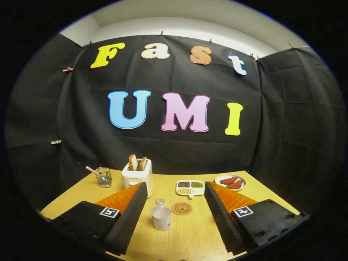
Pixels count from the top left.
[request] The toaster at pixel (138, 176) and the spot at pixel (158, 63): which is further from the camera?
[A] the toaster at pixel (138, 176)
[B] the spot at pixel (158, 63)
[reply] B
[request] I want to know how far the divided dish at pixel (191, 187) is from the camera.
[A] 28.2 cm
[B] 116.3 cm
[C] 236.3 cm
[D] 57.2 cm
[reply] D
[request] Depth of the round coaster at pixel (181, 208) from the viewer?
[A] 74.3 cm
[B] 138.6 cm
[C] 39.8 cm
[D] 258.4 cm
[reply] C
[request] i need the depth for the spot at pixel (252, 124)
[A] 46.8 cm
[B] 94.7 cm
[reply] B
[request] The plate at pixel (231, 181) — depth?
[A] 102.8 cm
[B] 58.5 cm
[reply] B
